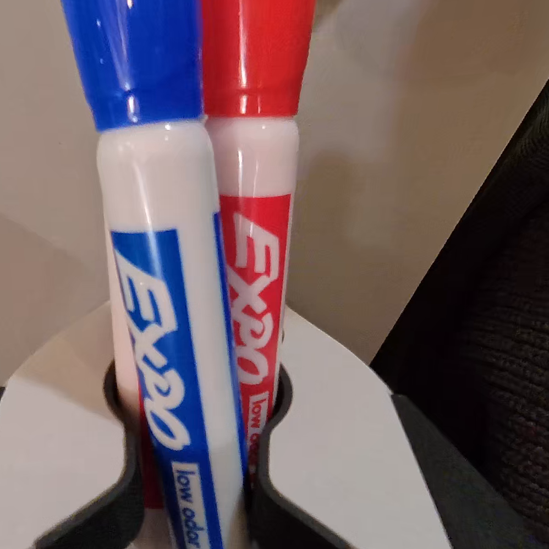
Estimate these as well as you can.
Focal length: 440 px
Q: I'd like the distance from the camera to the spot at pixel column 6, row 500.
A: Estimated at 59 mm.
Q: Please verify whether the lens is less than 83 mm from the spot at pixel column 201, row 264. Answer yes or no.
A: yes
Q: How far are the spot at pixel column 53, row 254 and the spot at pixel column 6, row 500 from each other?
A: Close to 96 mm.
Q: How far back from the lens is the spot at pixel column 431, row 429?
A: 86 mm from the camera.
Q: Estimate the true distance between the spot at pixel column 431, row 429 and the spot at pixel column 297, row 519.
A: I get 34 mm.
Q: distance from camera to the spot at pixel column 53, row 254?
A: Somewhere near 140 mm.
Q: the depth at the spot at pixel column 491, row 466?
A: Roughly 182 mm.
